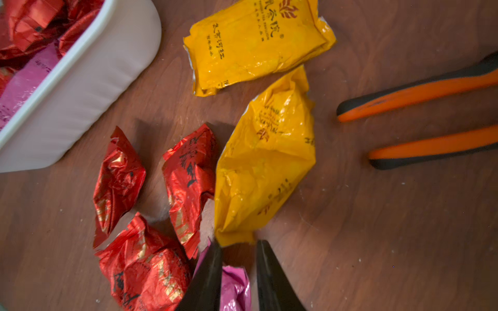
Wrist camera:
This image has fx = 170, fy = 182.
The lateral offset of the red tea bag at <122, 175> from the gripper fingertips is 10.7 cm to the left.
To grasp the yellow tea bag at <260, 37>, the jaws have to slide right.
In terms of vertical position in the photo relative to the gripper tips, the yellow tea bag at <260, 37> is further up.
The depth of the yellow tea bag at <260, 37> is 12.2 cm.
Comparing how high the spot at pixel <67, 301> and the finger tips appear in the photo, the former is lower.
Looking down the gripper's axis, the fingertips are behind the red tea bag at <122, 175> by 6.7 cm.
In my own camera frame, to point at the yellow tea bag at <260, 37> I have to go up.
